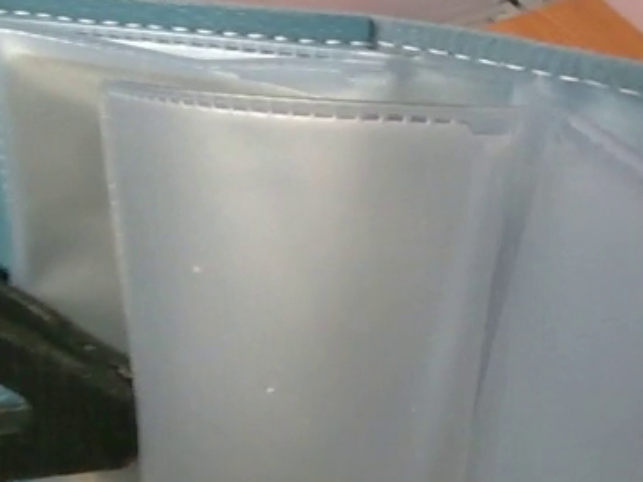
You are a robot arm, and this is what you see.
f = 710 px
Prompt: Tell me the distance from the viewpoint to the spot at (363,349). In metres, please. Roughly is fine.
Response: 0.09

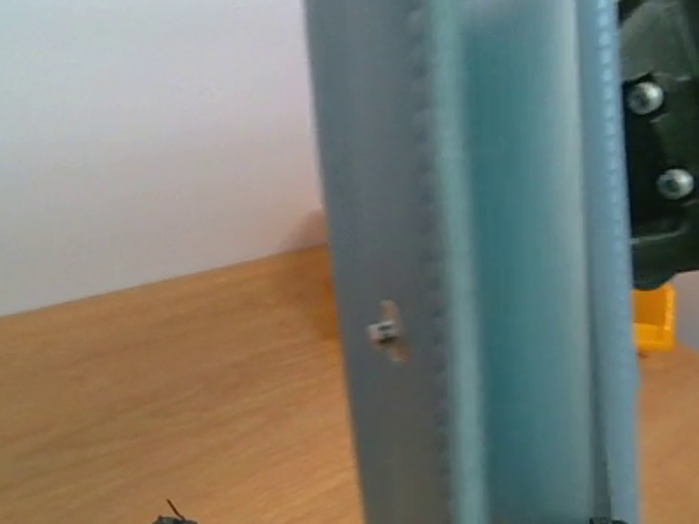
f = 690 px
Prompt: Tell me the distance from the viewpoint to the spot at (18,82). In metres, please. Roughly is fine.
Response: 0.55

